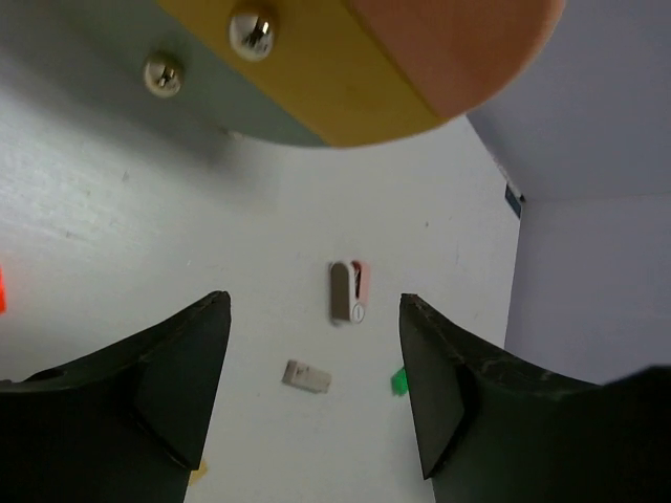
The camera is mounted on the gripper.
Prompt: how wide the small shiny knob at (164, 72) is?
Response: 2.0cm

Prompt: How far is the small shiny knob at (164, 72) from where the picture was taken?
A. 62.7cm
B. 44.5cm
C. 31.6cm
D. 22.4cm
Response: D. 22.4cm

